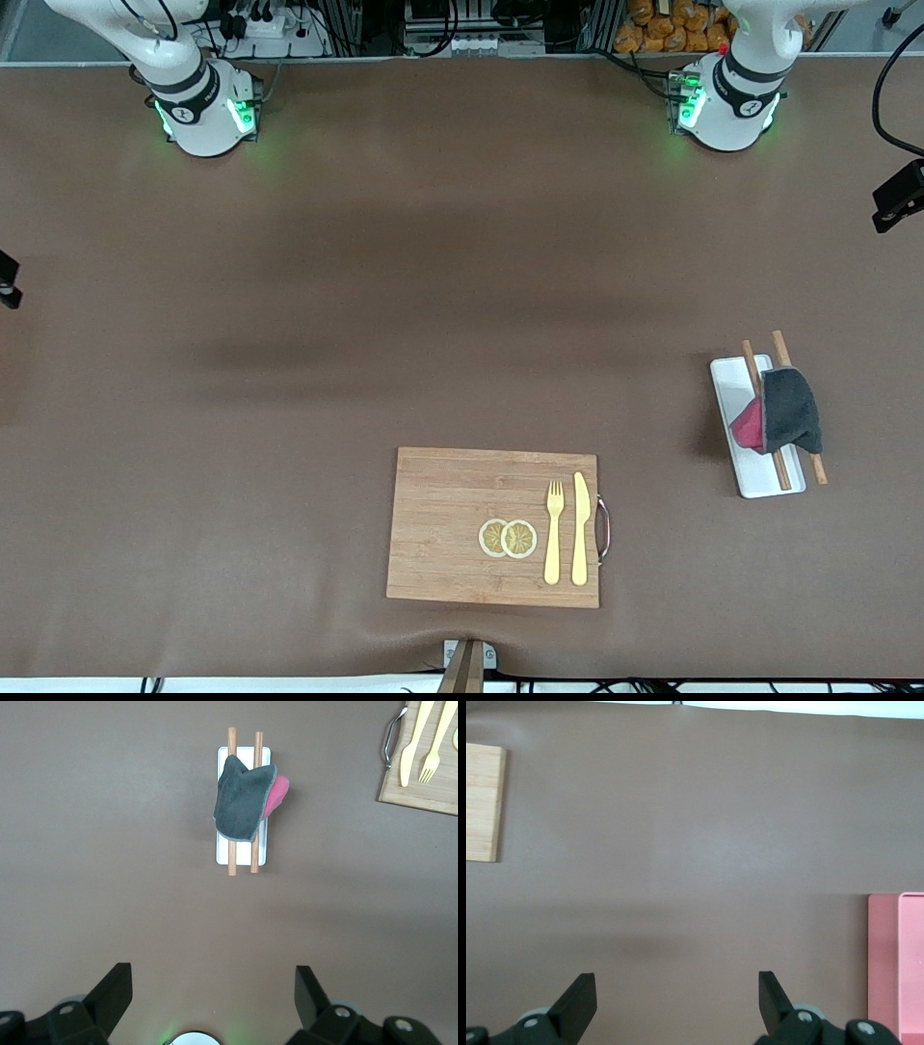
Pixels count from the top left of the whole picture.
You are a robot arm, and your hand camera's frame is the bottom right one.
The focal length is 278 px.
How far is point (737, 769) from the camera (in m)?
0.591
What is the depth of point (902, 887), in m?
0.600
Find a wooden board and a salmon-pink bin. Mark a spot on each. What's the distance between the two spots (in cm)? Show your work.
Wooden board: pixel (482, 800), depth ≈ 55.6 cm
Salmon-pink bin: pixel (896, 965), depth ≈ 50.3 cm
Gap in the image plane ≈ 86.2 cm
Depth gap = 55.6 - 50.3 = 5.3 cm
Total distance = √(gap in the image plane² + depth gap²) = √(86.2² + 5.3²) = 86.4 cm
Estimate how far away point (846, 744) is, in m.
0.598
